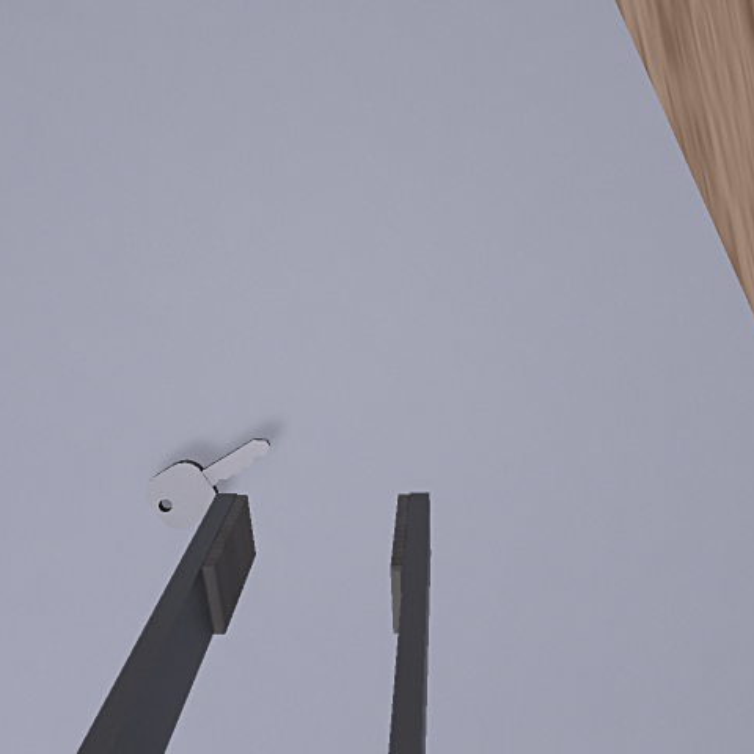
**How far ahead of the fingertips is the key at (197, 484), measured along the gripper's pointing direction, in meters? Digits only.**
0.075

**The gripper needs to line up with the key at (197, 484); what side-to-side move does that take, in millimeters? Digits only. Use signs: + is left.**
53

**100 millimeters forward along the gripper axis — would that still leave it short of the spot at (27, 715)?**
no

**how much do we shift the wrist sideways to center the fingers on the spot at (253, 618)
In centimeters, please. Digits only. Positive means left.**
3.9

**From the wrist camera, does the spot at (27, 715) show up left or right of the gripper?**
left

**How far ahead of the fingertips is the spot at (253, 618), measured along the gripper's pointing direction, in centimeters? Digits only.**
6.8

